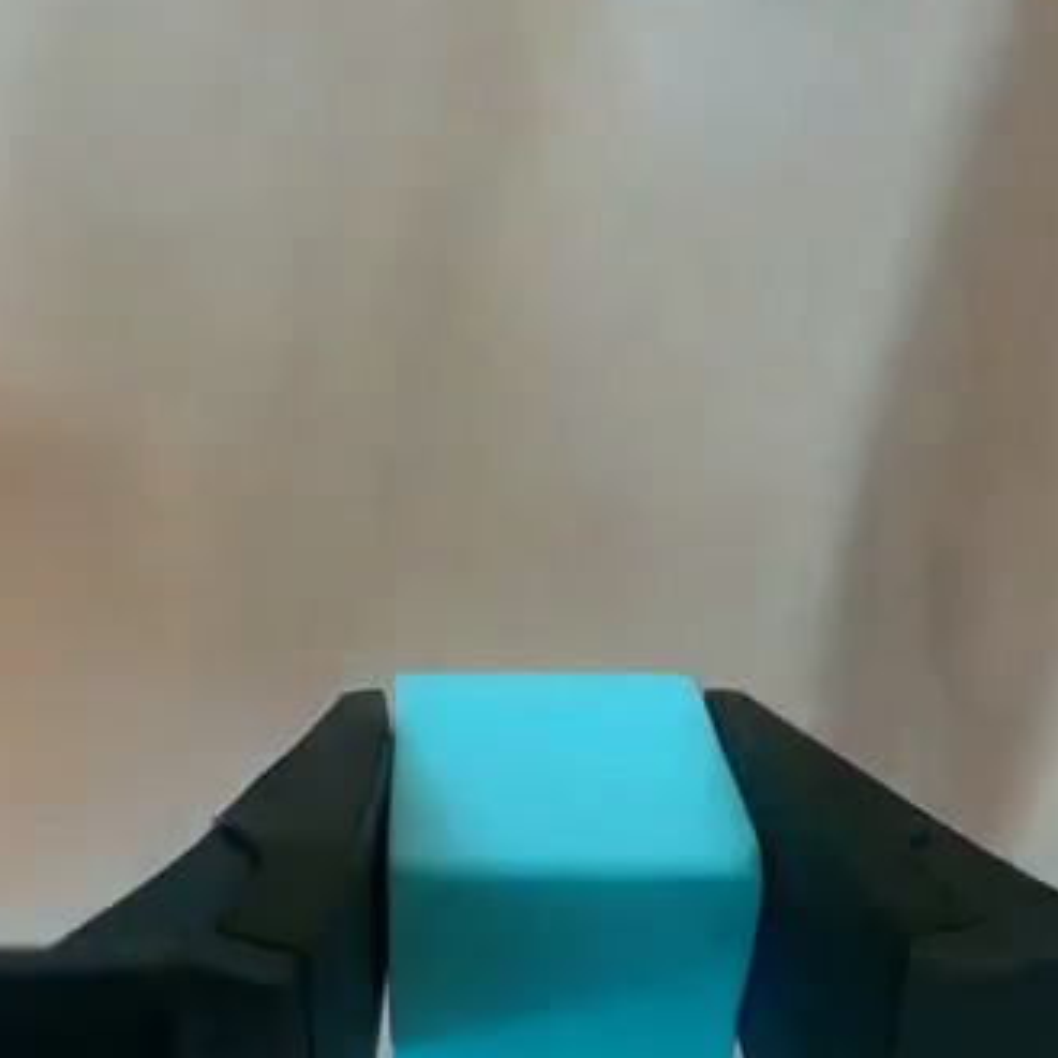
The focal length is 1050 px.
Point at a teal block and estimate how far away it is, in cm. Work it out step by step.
Location: (570, 834)
Opposite edges: (390, 889), (760, 889)
Apparent span = 760 − 390 = 370 px
Physical span ≈ 3.0 cm
Depth = focal length × physical span / apparent span = 1050 × 3.0 / 370 = 8.5 cm
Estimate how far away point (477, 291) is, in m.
0.151
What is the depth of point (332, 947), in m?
0.067
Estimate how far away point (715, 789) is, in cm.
8.9
